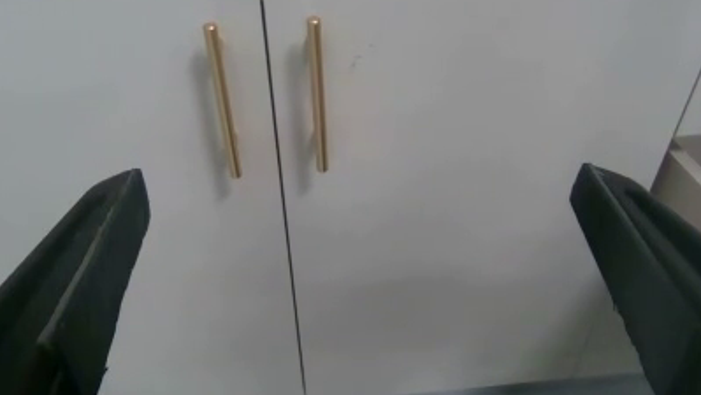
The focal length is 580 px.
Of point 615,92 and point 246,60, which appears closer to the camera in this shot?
point 246,60

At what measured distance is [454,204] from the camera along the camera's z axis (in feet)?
2.047

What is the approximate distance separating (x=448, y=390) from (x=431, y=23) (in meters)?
0.580

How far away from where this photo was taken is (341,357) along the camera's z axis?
0.773 m

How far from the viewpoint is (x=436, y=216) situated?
24.88 inches

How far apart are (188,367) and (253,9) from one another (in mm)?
488

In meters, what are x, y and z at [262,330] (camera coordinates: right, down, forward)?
(-0.113, 0.168, 0.713)

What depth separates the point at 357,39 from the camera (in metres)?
0.486

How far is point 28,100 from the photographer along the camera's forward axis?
18.56 inches

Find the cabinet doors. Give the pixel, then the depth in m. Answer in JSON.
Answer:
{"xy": [269, 206], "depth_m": 0.585}

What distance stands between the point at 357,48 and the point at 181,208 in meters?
0.236

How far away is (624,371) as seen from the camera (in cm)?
87.5

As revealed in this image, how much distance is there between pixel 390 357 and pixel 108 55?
1.752 ft

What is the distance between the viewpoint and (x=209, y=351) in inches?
28.46

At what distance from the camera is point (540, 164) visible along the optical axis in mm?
606

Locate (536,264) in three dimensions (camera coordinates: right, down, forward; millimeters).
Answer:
(223, 82, 706)

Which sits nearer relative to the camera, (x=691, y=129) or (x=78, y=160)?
(x=78, y=160)

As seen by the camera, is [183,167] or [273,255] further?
[273,255]
